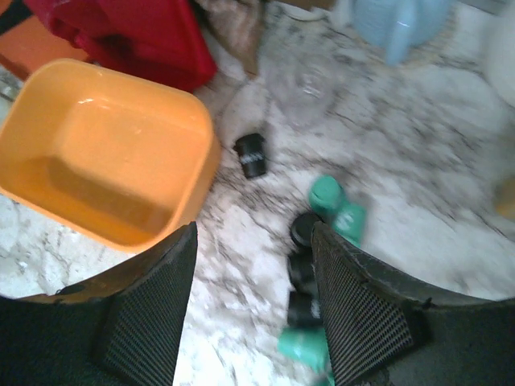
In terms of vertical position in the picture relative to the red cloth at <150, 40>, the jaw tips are further down.
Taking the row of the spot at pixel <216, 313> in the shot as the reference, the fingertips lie above it.
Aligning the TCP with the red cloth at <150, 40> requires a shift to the left.
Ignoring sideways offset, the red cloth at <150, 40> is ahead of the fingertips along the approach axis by 29.7 centimetres.
